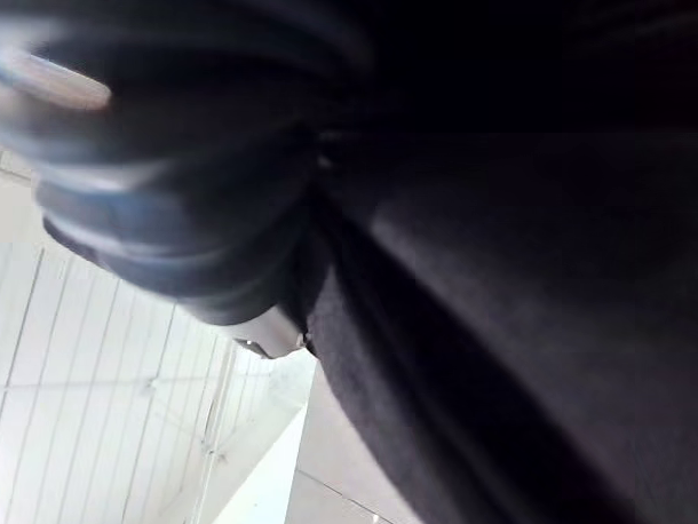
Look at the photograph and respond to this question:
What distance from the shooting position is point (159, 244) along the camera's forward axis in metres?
0.064

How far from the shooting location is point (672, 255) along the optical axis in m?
0.048

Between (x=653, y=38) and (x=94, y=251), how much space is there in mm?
111

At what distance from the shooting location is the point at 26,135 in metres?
0.052

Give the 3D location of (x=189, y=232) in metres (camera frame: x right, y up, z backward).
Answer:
(-0.029, 0.005, -0.063)

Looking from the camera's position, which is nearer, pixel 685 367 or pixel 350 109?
pixel 685 367

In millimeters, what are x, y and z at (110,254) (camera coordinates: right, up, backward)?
(-46, 1, -68)

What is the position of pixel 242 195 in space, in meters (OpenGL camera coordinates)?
(-0.019, 0.012, -0.064)

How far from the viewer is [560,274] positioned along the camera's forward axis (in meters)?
0.052

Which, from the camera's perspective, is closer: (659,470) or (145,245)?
(659,470)

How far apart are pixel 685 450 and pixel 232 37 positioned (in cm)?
7.8

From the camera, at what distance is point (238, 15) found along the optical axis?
0.052 metres

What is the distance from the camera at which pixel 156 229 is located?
62 millimetres

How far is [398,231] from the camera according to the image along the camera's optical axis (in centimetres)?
6.4

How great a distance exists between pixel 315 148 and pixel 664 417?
6.6cm

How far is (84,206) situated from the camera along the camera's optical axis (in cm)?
6.1

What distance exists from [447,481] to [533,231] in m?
0.041

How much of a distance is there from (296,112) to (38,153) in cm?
4.1

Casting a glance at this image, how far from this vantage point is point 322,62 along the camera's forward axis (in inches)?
2.45

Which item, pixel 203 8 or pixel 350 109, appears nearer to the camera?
pixel 203 8

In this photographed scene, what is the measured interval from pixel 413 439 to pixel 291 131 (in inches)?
2.28
